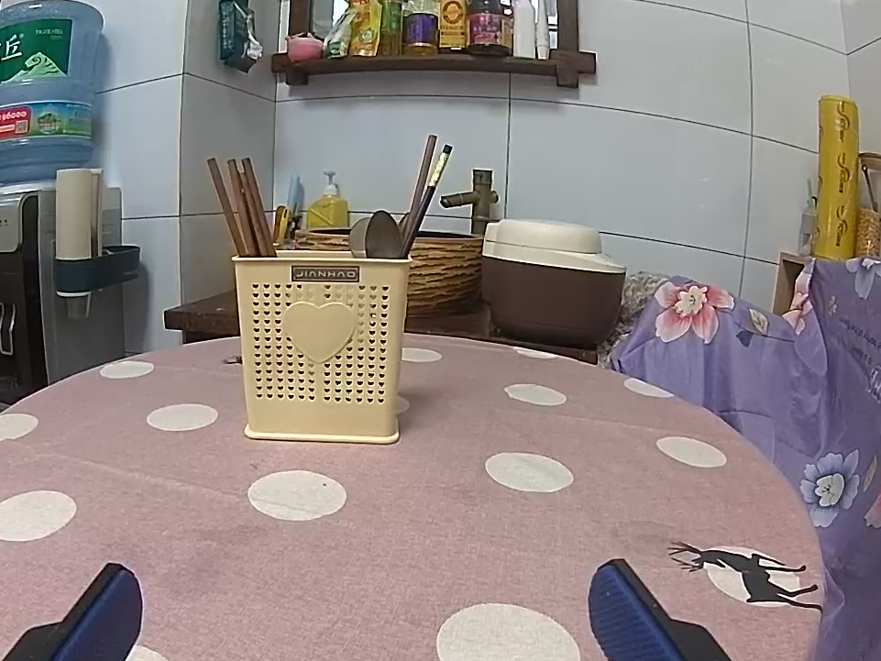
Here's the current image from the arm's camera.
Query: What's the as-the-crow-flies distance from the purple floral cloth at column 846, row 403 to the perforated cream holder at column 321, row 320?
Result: 89.4 centimetres.
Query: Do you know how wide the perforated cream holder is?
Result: 13.0 centimetres.
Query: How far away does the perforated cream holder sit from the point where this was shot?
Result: 44.3 centimetres.
